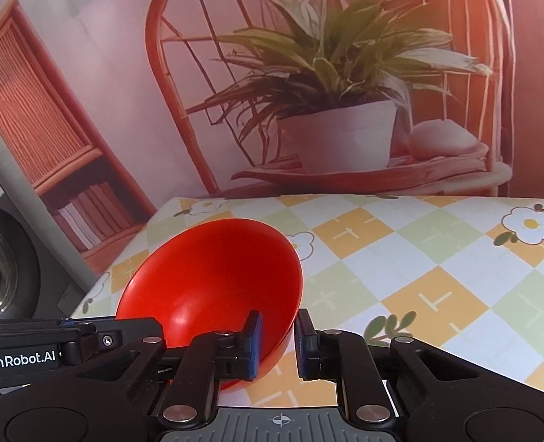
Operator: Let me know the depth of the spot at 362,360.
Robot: 7.7cm
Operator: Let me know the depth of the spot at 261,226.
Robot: 18.1cm
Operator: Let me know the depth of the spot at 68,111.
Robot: 41.0cm
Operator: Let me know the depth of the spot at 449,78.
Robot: 29.9cm
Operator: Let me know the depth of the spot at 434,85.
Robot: 31.2cm
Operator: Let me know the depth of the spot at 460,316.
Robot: 18.9cm
